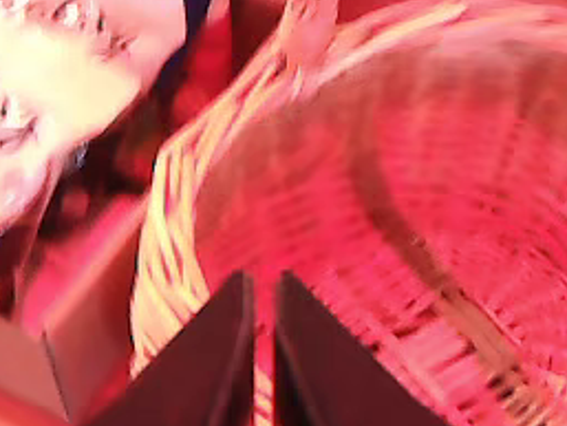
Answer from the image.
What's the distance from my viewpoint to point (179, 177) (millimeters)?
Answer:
305 millimeters
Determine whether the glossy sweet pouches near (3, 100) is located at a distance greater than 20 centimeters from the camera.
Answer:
yep
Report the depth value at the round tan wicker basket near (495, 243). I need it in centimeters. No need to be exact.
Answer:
43 centimeters
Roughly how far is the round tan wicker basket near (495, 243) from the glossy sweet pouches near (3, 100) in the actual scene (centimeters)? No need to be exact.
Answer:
21 centimeters
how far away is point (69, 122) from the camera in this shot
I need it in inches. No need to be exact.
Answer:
15 inches
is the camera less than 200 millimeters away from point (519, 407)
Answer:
nope
